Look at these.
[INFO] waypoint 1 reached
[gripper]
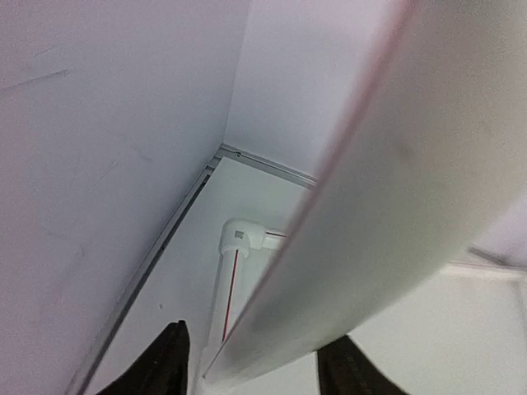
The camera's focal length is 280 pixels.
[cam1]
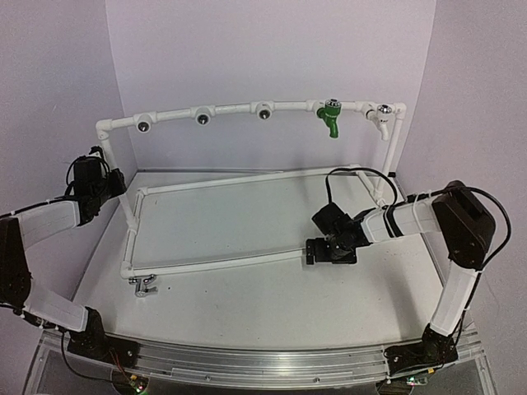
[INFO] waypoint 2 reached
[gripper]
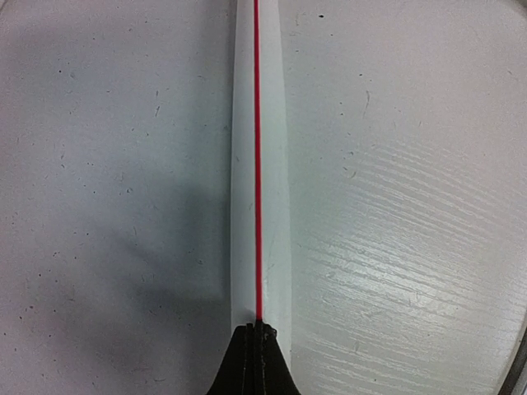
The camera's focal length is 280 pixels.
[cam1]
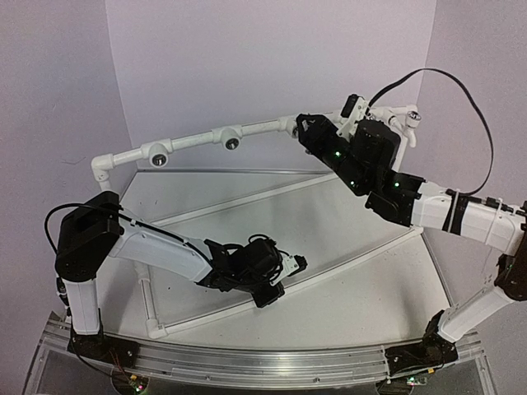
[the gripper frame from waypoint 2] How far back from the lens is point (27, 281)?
13.6 centimetres
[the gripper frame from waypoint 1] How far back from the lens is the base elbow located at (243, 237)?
38.0 centimetres
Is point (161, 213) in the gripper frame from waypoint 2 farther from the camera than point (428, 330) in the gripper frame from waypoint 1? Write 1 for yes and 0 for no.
0
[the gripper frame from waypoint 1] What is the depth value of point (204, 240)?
36.4 centimetres
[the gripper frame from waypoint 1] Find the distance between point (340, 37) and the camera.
33.9 centimetres
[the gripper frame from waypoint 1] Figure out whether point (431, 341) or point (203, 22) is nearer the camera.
point (203, 22)
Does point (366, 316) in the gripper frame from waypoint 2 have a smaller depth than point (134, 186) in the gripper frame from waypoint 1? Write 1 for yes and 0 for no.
1
